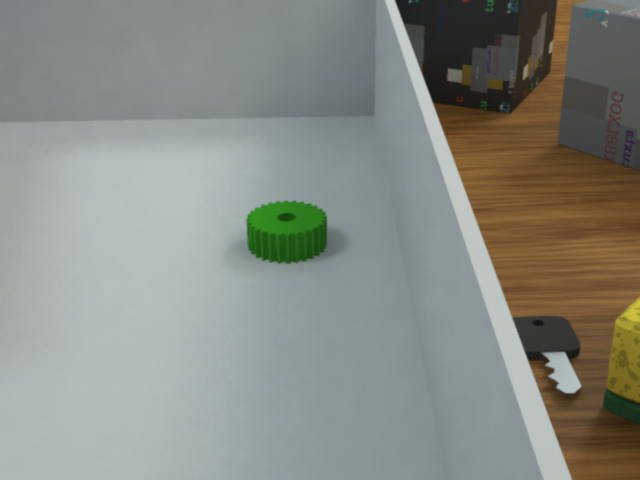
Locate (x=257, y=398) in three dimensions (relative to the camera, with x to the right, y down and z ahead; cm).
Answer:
(-1.8, 4.6, 27.8)

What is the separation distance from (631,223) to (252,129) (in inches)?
7.54

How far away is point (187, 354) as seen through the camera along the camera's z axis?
0.299 m

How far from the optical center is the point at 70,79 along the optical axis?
1.582 feet

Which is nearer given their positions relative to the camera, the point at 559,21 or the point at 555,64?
the point at 555,64

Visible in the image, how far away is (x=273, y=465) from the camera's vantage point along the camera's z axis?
251mm

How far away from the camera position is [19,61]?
0.478 m

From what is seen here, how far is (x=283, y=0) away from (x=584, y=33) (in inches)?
5.67

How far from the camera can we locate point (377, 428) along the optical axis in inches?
10.42

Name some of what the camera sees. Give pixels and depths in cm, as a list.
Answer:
- key (552, 350): 29.7 cm

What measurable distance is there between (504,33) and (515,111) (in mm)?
43

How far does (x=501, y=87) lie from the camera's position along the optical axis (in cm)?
49.8

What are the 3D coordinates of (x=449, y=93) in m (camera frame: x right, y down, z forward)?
(0.070, -0.079, 0.513)

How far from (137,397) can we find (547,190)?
0.215 m

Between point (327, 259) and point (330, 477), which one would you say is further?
point (327, 259)

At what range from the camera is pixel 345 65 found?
1.578 feet

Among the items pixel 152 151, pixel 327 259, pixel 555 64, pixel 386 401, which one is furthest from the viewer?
pixel 555 64

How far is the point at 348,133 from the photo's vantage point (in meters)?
0.471
